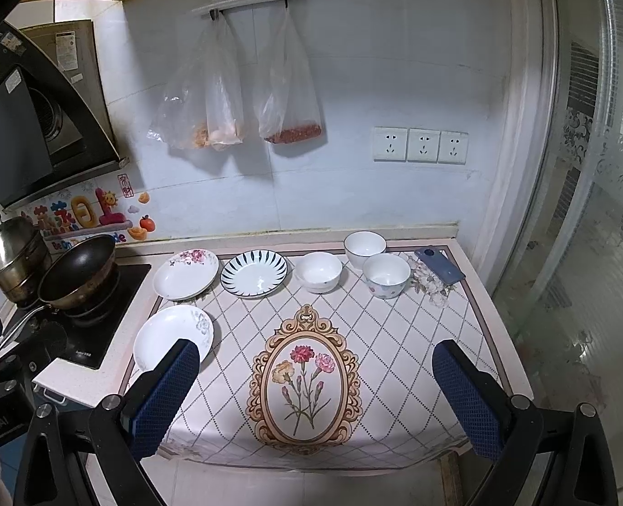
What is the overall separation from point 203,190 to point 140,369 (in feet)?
1.627

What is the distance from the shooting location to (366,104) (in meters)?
0.587

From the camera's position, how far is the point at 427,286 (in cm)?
66.1

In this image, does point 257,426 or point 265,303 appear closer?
point 257,426

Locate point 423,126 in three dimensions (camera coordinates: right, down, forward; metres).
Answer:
(0.278, -0.319, 0.610)

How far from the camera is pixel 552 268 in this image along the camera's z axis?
48.5 cm

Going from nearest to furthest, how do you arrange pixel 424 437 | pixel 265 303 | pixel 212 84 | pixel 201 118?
pixel 424 437 → pixel 212 84 → pixel 201 118 → pixel 265 303

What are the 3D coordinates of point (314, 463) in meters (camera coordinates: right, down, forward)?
(0.005, 0.455, 0.482)

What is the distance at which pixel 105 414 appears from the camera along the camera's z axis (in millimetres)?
59

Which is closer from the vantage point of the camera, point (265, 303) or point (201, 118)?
point (201, 118)

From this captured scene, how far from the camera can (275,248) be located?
81.9cm

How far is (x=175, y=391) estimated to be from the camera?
3.54 inches

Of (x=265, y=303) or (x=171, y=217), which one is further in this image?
(x=171, y=217)

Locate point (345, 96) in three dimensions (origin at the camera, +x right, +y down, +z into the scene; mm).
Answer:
(77, -365, 575)

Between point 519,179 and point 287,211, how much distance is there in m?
0.629

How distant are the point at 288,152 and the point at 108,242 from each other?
0.602 m

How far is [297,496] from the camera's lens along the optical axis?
0.819 meters

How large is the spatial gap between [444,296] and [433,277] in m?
0.072

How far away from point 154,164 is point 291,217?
430 millimetres

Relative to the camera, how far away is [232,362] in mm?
532

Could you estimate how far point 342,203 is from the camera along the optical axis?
0.762m

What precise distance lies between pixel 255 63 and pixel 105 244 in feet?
2.198

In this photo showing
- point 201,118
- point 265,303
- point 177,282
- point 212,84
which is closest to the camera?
point 212,84
